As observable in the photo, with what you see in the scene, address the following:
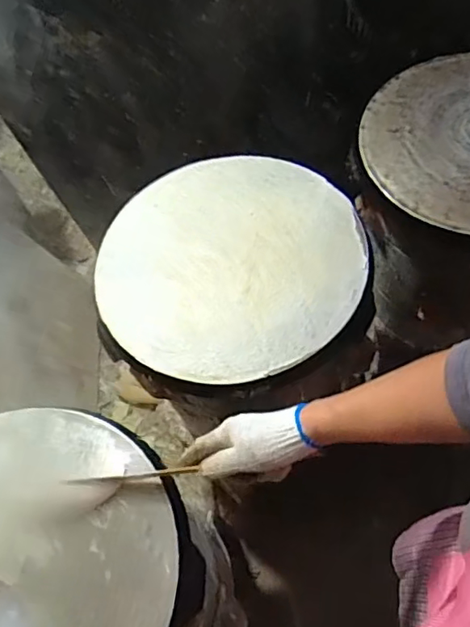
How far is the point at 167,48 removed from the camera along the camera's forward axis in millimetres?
1191

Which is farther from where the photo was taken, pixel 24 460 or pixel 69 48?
pixel 69 48

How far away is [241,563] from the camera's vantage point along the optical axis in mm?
1365

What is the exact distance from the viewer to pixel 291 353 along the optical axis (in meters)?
0.713

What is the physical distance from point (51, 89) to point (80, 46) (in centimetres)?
12.6

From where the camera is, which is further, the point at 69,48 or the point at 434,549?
the point at 69,48

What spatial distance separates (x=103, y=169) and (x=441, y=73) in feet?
2.863

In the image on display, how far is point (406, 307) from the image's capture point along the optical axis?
1.019 meters

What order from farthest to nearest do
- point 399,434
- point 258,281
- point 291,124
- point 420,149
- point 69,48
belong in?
1. point 291,124
2. point 69,48
3. point 420,149
4. point 258,281
5. point 399,434

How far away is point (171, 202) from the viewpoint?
0.858m

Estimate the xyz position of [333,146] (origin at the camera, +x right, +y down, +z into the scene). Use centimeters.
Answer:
(28.0, -47.3, 154.7)

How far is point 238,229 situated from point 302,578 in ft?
3.133

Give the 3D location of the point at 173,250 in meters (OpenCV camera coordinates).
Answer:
(-0.089, -0.092, 0.819)

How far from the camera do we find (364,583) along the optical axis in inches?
52.40

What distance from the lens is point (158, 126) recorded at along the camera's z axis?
1365 mm

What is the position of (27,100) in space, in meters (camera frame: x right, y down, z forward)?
(-0.448, -0.462, 1.244)

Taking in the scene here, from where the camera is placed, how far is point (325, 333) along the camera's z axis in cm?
71.8

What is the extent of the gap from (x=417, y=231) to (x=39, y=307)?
1.133m

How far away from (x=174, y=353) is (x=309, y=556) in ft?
2.867

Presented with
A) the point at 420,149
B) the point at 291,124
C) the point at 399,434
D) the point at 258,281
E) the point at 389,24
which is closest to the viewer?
the point at 399,434

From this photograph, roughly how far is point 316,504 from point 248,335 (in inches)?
32.27

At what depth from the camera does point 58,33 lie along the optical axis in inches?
43.78

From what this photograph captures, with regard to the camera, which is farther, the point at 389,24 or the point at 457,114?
the point at 389,24
